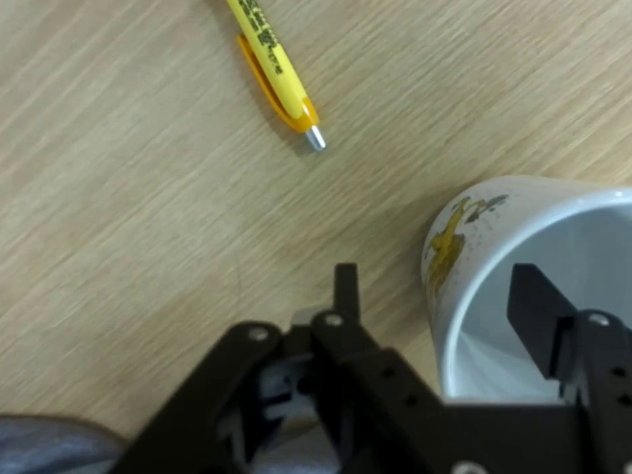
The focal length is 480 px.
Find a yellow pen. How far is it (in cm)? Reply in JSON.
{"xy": [276, 73], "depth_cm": 18.3}
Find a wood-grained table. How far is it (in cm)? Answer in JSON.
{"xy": [118, 198], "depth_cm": 20.3}
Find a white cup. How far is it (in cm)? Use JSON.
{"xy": [625, 257], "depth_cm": 18.7}
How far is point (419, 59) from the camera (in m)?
0.193
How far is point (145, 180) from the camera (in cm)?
20.2
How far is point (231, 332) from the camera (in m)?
0.117
